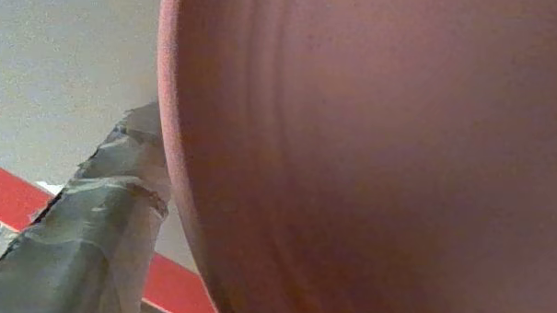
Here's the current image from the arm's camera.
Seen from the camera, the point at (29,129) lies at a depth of 12.8 cm.
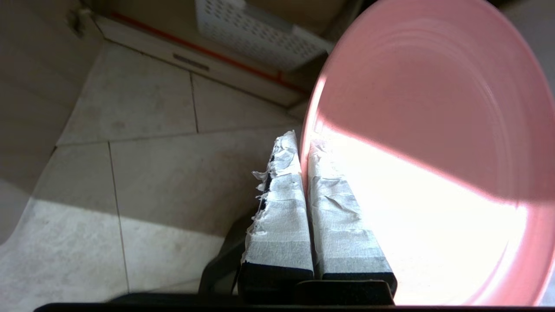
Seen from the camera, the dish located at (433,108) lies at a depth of 16.4 cm.
